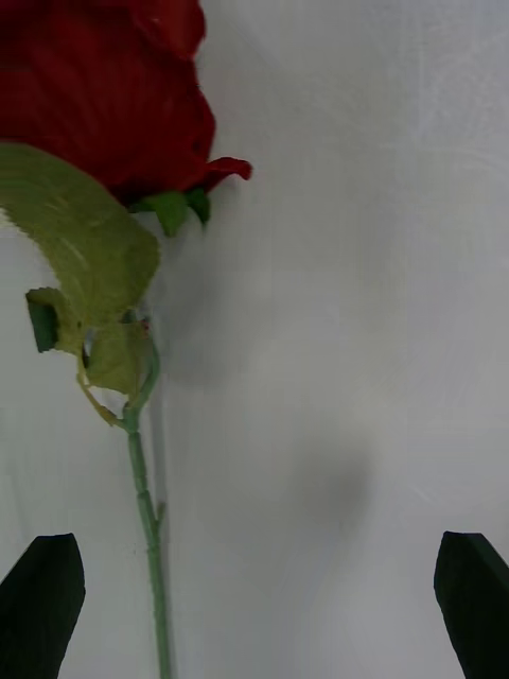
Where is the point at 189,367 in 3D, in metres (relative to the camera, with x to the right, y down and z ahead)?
(-0.024, 0.011, 0.166)

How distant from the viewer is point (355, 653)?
18.6cm

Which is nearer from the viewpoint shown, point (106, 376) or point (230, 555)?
point (106, 376)

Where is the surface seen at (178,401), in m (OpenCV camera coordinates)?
(-0.029, 0.025, 0.172)

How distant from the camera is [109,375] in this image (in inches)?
5.73

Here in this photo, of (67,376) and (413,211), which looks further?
(67,376)

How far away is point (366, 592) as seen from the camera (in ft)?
0.573

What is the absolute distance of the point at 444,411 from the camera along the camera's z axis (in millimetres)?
145

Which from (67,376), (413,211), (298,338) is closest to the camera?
(413,211)

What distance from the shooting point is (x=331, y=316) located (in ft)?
0.478

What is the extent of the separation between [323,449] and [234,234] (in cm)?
8.7

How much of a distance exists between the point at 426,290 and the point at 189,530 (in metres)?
0.146

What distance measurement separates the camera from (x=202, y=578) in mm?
197

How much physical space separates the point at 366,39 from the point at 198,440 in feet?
0.497

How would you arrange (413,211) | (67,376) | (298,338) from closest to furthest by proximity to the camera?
(413,211)
(298,338)
(67,376)

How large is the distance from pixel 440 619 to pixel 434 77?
198mm

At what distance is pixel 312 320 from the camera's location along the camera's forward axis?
0.148 meters

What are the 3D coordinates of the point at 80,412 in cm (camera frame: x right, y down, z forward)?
(-7.6, 3.2, 18.8)

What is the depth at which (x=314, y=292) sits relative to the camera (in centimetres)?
14.5

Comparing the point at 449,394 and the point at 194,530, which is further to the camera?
the point at 194,530

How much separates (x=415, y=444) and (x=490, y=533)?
45 mm

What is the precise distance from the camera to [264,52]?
0.128 m

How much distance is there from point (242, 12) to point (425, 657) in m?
0.254
